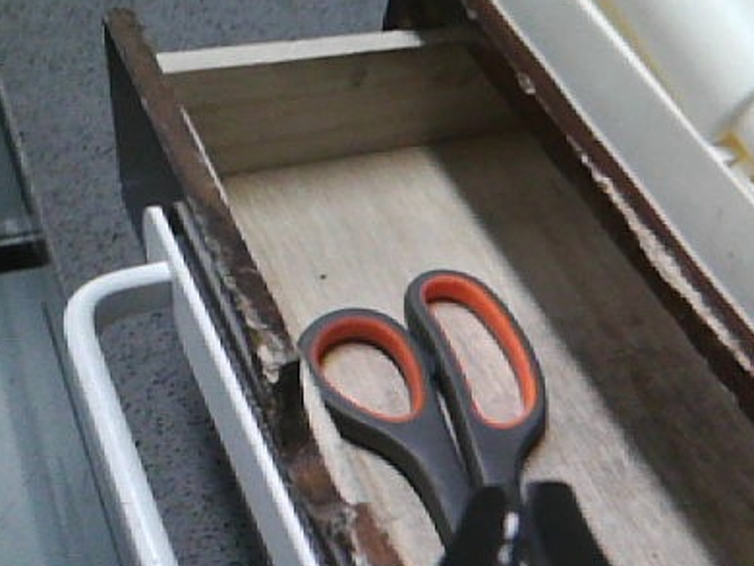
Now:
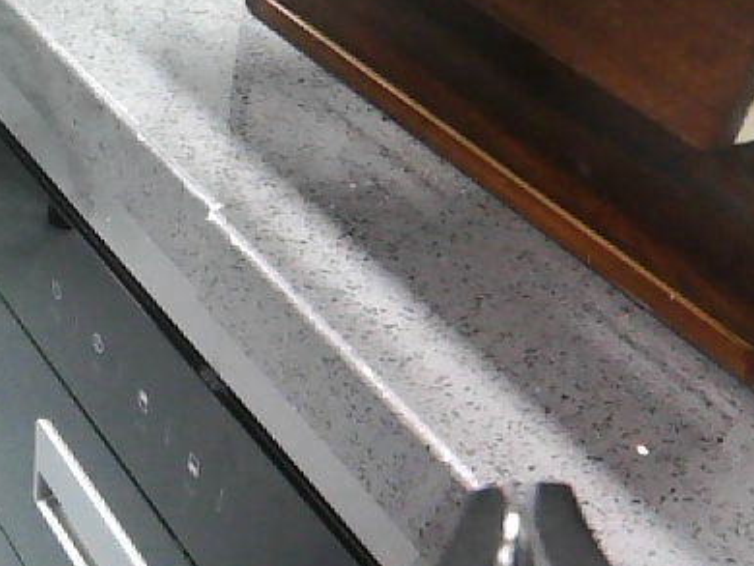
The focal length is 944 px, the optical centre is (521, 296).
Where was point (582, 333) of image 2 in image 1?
out of view
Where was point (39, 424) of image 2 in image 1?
out of view
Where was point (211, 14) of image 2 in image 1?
hidden
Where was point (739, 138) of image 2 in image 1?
out of view
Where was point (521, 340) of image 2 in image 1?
out of view
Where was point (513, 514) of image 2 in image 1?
on the gripper
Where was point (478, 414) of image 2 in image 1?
out of view
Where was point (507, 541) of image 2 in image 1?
on the gripper
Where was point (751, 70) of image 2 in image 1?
out of view
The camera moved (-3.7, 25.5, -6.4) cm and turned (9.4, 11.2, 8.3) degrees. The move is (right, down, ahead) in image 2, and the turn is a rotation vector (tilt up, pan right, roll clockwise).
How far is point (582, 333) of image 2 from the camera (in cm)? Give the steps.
In image 1: out of view, so can't triangulate
Depth ≈ 34.8 cm
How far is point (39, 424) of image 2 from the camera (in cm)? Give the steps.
In image 1: out of view, so can't triangulate
Depth ≈ 57.5 cm
